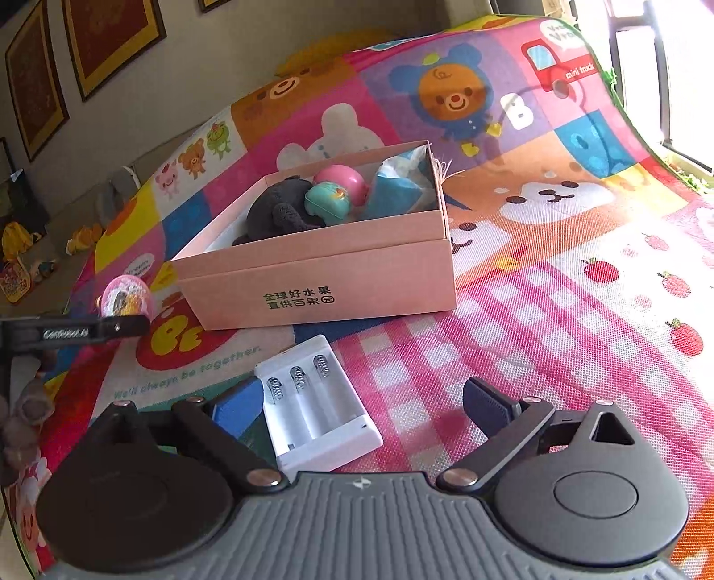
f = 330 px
How much distance separates the camera from the point at (355, 274)? 20.0 centimeters
How much distance separates the camera from the point at (509, 160)? 37.1 centimeters
How much distance separates the camera from the point at (97, 350)? 28.5 centimeters
How much distance separates the camera from the point at (327, 449)? 13.4 centimeters
